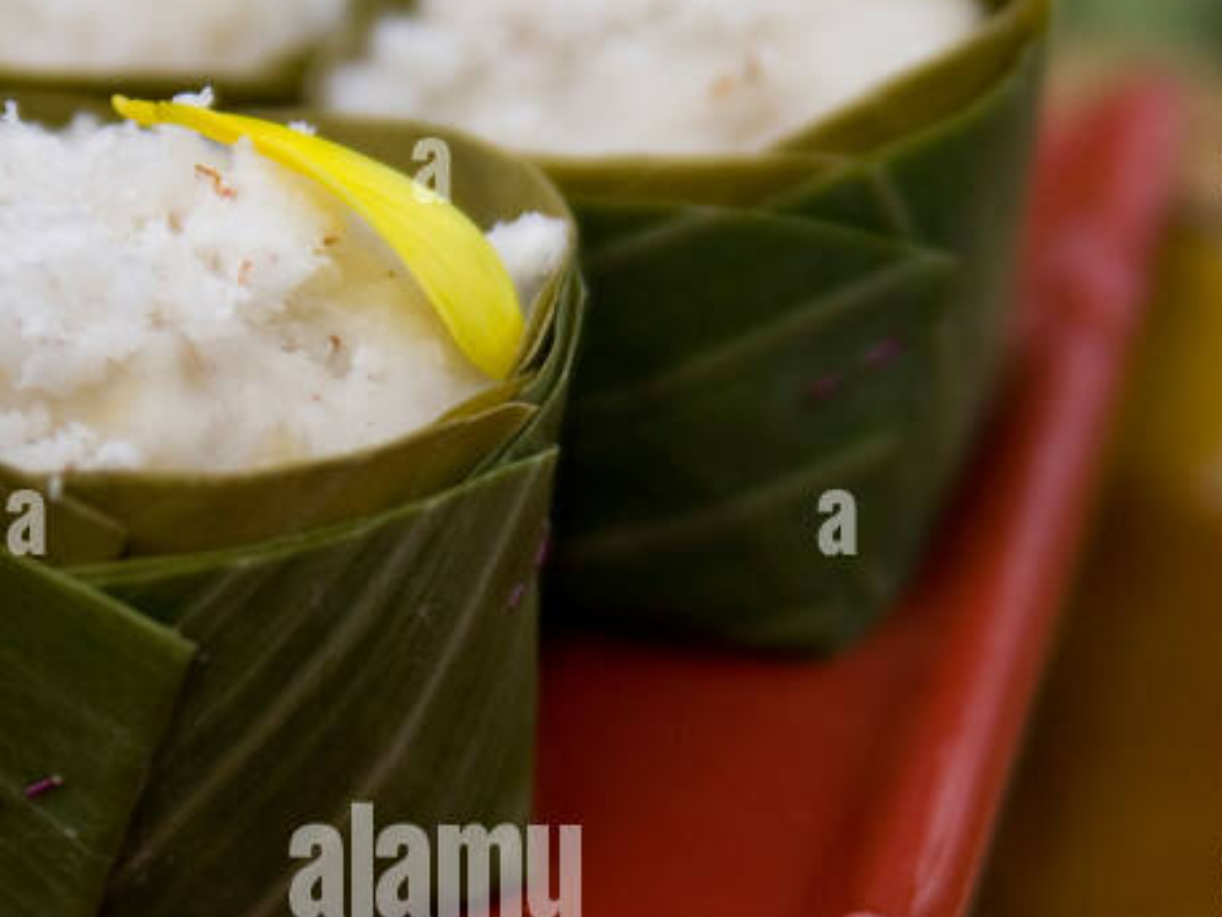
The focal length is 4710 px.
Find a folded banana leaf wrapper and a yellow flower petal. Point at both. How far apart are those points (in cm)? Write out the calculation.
Folded banana leaf wrapper: at (112, 639), depth ≈ 27.3 cm
Yellow flower petal: at (393, 223), depth ≈ 28.4 cm
Difference across the image ≈ 3.1 cm
Depth difference = 28.4 − 27.3 = 1.1 cm
Distance = √(difference across the image² + depth difference²) = √(3.1² + 1.1²) = 3.3 cm
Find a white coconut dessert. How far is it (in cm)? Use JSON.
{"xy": [112, 298], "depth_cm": 28.0}
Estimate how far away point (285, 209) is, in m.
0.289
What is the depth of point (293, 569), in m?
0.275
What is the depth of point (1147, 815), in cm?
32.1
